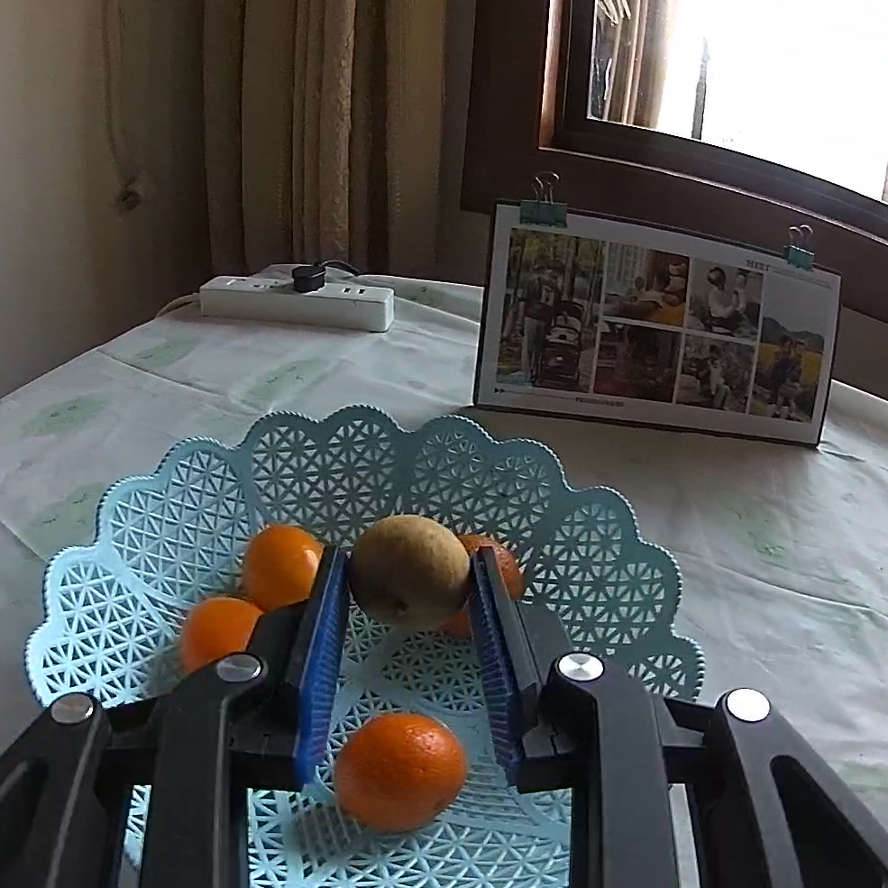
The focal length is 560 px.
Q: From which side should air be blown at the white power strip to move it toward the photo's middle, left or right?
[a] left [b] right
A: [a]
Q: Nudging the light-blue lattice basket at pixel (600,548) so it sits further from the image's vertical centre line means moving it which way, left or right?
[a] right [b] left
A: [a]
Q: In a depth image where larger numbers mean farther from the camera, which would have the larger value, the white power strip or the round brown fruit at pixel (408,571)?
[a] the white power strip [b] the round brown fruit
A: [a]
